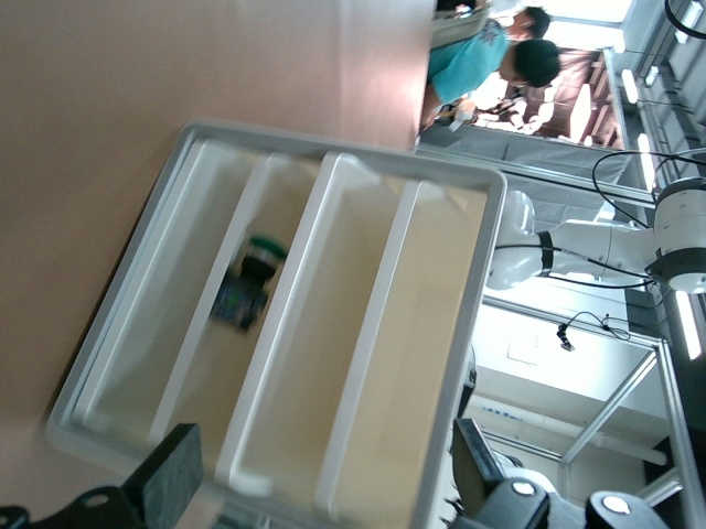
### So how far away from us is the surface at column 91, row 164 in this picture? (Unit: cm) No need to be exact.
31 centimetres

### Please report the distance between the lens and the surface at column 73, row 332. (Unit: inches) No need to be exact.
13 inches

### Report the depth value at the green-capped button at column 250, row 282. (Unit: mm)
353 millimetres

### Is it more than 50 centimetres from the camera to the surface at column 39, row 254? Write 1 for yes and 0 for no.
0

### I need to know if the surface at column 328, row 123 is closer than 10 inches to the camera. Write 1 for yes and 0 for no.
0

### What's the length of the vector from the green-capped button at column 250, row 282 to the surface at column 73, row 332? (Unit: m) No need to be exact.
0.14 metres

